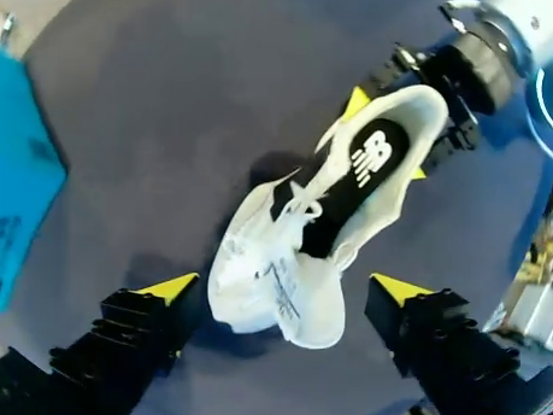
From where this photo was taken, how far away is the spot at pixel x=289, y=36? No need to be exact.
27 centimeters

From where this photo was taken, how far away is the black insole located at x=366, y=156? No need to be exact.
24 centimeters

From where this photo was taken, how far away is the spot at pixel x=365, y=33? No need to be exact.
28 centimeters

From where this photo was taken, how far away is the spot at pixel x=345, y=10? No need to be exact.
27 centimeters

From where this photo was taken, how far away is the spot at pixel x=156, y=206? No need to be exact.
27 centimeters

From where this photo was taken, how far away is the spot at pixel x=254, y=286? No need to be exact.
21 centimeters

